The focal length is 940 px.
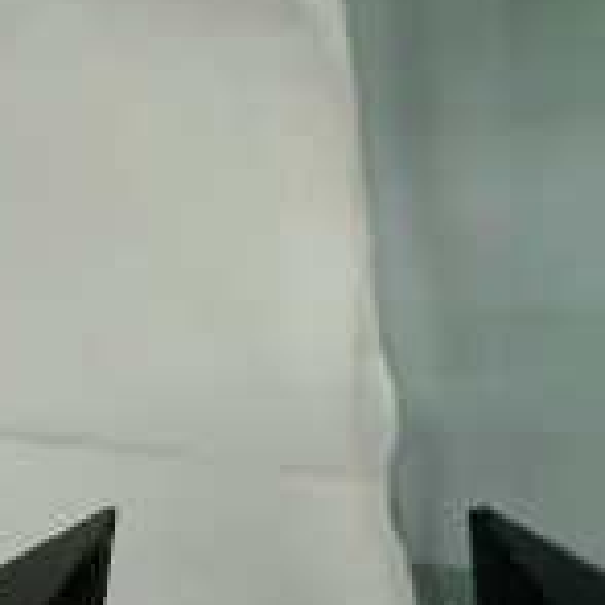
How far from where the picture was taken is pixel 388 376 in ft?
0.81

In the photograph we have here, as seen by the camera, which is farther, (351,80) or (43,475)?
(43,475)

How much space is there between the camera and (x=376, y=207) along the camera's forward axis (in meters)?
0.23

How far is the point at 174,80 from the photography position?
0.755ft

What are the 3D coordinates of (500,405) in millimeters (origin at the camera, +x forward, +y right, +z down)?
(237, 50, 26)

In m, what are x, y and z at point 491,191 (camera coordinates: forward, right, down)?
(0.212, 0.042, -0.025)

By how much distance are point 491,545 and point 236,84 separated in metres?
0.12

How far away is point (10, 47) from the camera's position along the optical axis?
0.25 m

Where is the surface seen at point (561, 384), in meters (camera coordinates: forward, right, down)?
(0.227, 0.062, 0.020)

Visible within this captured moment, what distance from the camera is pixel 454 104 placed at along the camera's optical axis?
206 millimetres

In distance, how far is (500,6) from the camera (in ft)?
0.63

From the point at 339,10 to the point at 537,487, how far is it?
0.422 feet

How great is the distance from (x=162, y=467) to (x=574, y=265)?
14.6 cm

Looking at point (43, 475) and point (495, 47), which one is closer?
point (495, 47)

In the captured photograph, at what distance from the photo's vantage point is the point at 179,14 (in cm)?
22.2

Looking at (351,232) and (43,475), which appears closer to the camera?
(351,232)

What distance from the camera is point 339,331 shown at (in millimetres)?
245

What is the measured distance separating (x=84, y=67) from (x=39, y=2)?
0.02 m

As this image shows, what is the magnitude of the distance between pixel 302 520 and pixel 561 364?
9.8 centimetres

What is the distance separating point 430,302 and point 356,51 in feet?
0.20

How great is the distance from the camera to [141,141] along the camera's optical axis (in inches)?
9.54
